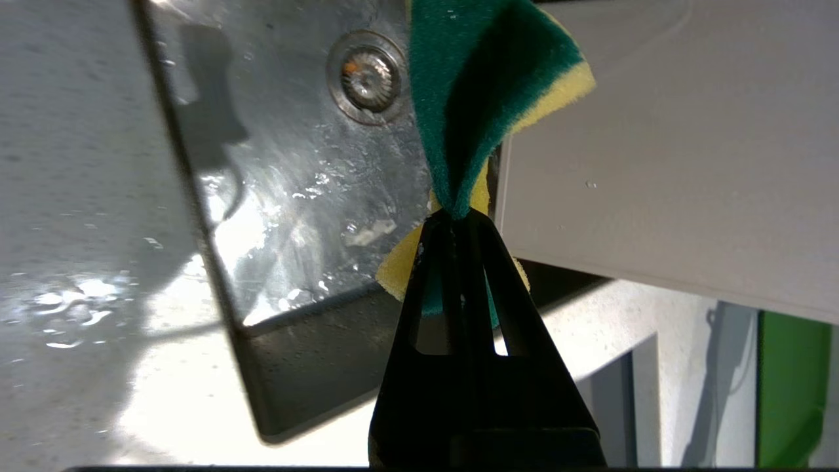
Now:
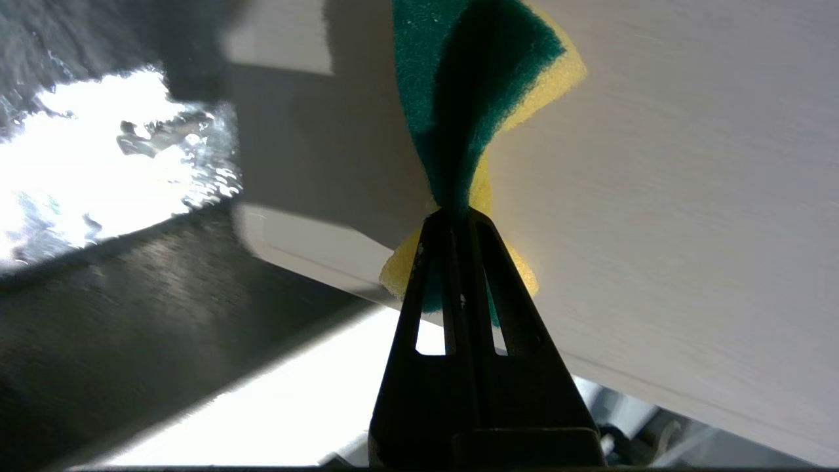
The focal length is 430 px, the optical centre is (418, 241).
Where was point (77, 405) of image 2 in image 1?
[356, 373]
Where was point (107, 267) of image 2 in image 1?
[335, 312]
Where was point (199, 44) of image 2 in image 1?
[395, 178]
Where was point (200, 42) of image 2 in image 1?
[396, 177]
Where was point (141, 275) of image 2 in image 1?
[361, 315]
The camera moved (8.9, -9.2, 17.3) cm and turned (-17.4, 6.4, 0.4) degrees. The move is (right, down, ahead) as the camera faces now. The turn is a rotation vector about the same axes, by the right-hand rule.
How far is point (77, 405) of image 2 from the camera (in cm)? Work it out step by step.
Match in image 1: (356, 373)
Lens distortion: small
With the camera's turn undone = (356, 373) rotated by (17.4, -6.4, -0.4) degrees = (310, 240)
Parallax in x = 310 - 77 = 233 px
Pixels from centre = 310 - 418 = -108 px
Depth = (focal length * move right - pixels from centre * move ahead) / parallax = (430 * 8.9 - (-108) * 17.3) / 233 = (3827 - (-1868.4)) / 233 = 5695.4 / 233 = 24.4 cm
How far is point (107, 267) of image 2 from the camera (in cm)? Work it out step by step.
Match in image 1: (335, 312)
Lens distortion: small
With the camera's turn undone = (335, 312) rotated by (17.4, -6.4, -0.4) degrees = (284, 181)
Parallax in x = 284 - 107 = 177 px
Pixels from centre = 284 - 418 = -134 px
Depth = (focal length * move right - pixels from centre * move ahead) / parallax = (430 * 8.9 - (-134) * 17.3) / 177 = (3827 - (-2318.2)) / 177 = 6145.2 / 177 = 34.7 cm
